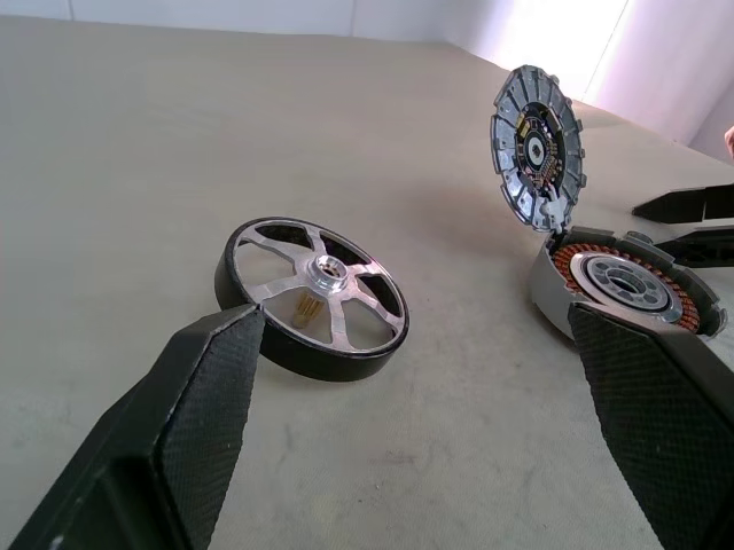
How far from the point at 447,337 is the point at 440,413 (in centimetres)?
4.7

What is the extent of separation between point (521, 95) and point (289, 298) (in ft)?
0.54

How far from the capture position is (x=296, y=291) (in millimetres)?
180

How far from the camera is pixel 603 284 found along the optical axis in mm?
231

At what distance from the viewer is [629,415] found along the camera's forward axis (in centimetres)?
8.0

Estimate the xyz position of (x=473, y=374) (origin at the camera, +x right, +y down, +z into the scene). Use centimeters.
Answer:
(4.7, 4.2, 20.0)

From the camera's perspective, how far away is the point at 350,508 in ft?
0.46

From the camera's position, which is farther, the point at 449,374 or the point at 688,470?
the point at 449,374

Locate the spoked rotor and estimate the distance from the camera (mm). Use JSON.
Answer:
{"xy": [312, 300], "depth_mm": 176}

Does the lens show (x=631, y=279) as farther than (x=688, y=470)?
Yes

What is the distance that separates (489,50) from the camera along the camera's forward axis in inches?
37.88

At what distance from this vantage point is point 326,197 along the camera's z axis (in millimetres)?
293

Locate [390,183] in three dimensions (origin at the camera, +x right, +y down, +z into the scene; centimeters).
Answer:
(1.7, -7.1, 32.8)

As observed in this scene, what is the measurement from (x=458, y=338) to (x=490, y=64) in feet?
2.50

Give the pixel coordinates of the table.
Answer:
[139, 138]

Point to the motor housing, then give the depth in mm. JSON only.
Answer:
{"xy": [625, 288], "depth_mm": 240}

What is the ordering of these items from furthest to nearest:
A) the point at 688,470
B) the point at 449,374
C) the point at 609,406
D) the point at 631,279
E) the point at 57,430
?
the point at 631,279
the point at 449,374
the point at 57,430
the point at 609,406
the point at 688,470

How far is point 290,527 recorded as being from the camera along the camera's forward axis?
13.0cm

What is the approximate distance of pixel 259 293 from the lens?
161 millimetres

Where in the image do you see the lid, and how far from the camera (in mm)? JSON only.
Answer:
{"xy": [539, 150], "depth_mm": 249}

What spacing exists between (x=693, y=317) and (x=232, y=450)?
23.9 centimetres
